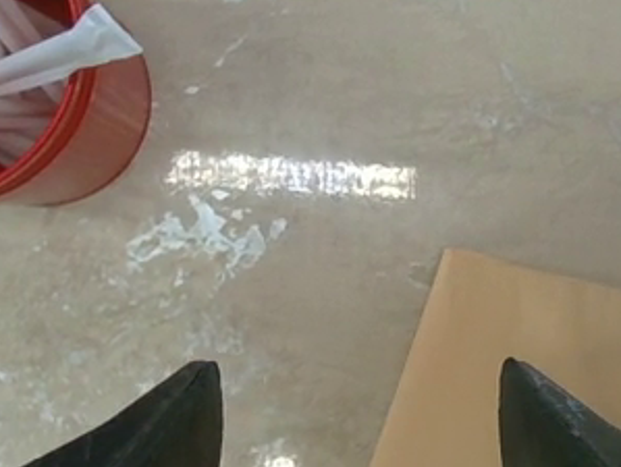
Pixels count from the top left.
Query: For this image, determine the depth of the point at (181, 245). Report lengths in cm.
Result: around 41.3 centimeters
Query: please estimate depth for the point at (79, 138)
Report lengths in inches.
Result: around 11.4 inches
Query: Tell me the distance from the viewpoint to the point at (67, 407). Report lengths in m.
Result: around 0.411 meters
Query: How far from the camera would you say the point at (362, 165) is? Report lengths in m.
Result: around 0.417 meters
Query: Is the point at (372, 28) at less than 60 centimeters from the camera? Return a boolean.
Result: true
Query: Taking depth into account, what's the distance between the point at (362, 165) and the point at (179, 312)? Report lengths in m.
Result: around 0.118 meters
